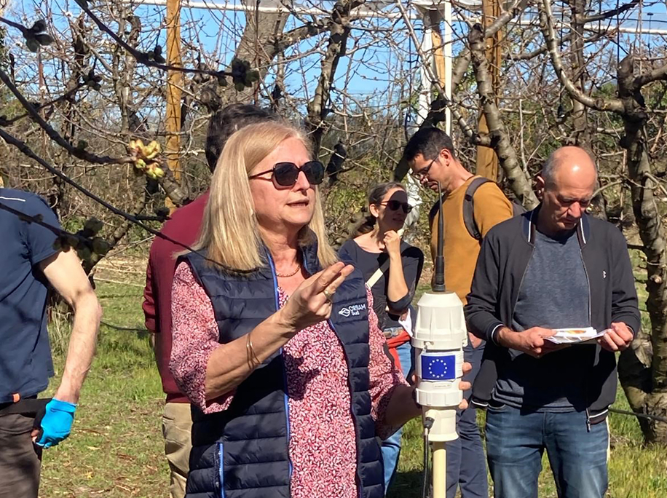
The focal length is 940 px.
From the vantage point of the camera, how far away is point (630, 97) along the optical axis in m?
4.61

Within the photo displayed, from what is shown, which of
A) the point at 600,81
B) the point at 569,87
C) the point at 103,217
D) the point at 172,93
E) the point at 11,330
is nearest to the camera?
the point at 11,330

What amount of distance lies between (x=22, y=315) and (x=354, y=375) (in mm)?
1511

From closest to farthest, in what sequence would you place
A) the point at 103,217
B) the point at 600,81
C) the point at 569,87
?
the point at 569,87, the point at 600,81, the point at 103,217

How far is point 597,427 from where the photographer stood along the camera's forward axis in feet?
12.2

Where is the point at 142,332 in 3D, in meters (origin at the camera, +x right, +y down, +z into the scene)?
(-2.16, 0.94, 10.60)

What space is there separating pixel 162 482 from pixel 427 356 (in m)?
4.24

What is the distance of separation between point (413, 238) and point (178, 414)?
455 cm

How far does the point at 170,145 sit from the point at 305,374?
5212 mm

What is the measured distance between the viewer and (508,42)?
614 cm

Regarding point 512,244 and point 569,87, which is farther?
point 569,87

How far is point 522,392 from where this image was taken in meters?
3.75

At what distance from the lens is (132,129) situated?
7.54 meters

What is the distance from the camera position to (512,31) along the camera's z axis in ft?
21.3

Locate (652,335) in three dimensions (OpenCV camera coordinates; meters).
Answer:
(1.87, 0.51, 5.50)

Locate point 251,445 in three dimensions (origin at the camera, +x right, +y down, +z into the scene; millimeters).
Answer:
(-205, 492, 2339)

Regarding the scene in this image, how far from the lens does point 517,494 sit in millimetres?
3877

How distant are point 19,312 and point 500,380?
1890 mm

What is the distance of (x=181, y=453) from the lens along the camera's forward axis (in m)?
3.51

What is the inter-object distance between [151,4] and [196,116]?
1.02 metres

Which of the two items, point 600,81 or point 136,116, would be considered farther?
point 136,116

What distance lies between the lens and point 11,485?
335 cm

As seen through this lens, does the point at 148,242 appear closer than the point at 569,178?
No
